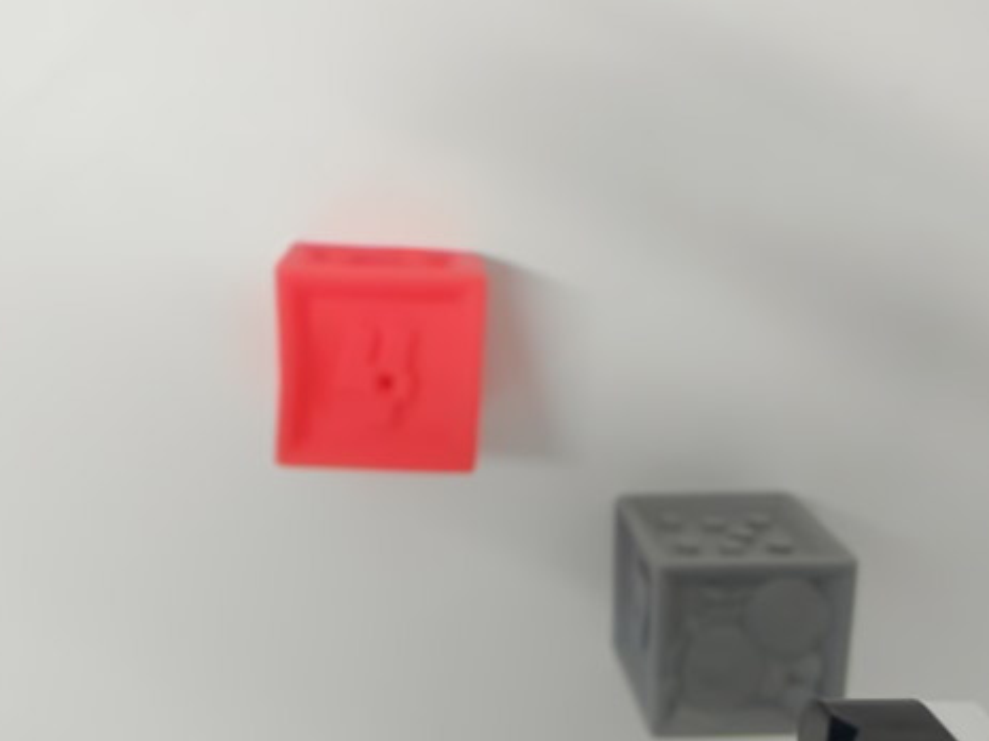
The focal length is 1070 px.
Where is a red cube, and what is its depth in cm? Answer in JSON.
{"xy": [383, 323], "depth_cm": 27.7}
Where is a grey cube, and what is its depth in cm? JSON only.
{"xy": [731, 631], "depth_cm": 29.7}
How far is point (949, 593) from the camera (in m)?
0.35
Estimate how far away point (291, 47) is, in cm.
30.3
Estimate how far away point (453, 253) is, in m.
0.32
